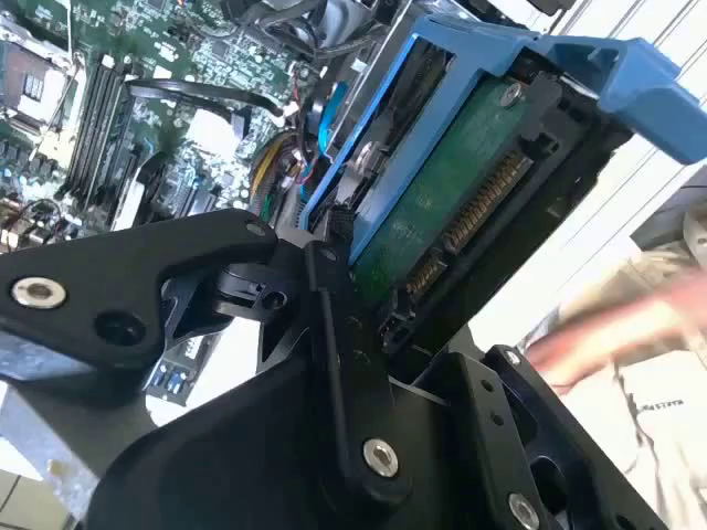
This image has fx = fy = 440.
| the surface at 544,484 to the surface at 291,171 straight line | 37 centimetres. |
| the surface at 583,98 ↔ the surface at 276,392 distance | 8 centimetres. |
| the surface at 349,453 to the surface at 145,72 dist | 42 centimetres. |
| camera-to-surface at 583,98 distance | 8 centimetres. |
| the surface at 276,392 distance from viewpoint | 7 centimetres. |
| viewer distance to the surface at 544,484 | 9 centimetres. |
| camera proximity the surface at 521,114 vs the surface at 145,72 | The surface at 521,114. |
